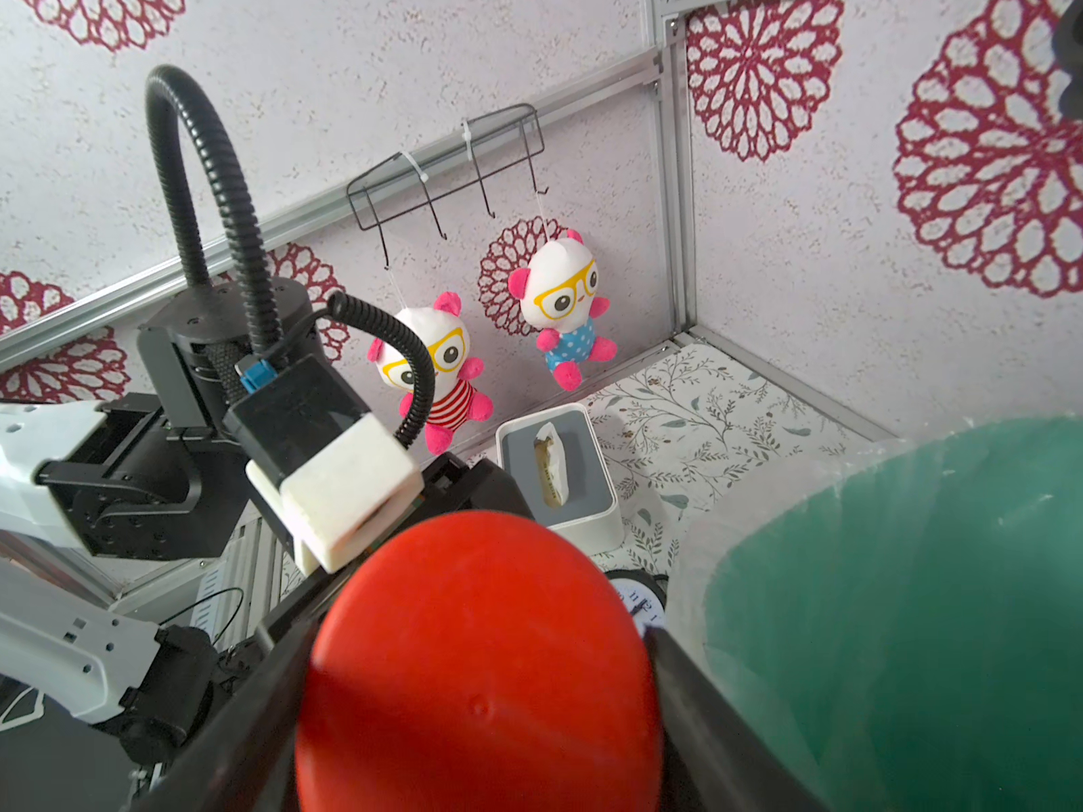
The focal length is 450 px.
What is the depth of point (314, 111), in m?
0.514
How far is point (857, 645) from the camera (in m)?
0.242
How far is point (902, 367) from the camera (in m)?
0.478
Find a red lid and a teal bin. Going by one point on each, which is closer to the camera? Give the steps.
Red lid: pixel (482, 691), depth ≈ 7.2 cm
Teal bin: pixel (906, 624), depth ≈ 23.6 cm
Compare the depths: 7.2 < 23.6
Closer to the camera: red lid
